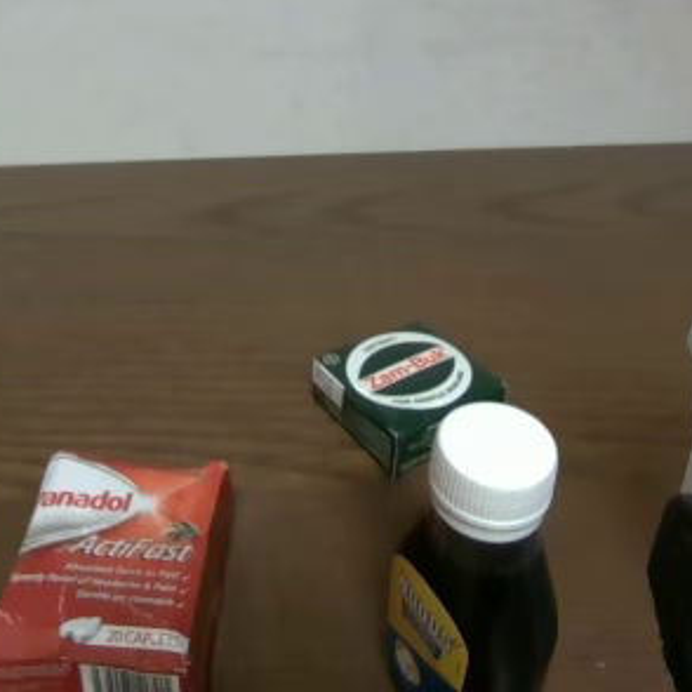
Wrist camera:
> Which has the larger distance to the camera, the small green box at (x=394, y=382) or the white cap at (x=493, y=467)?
the small green box
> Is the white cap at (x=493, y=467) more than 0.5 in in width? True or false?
true
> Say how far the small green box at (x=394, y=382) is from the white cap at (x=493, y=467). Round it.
Roughly 16 cm in a straight line.
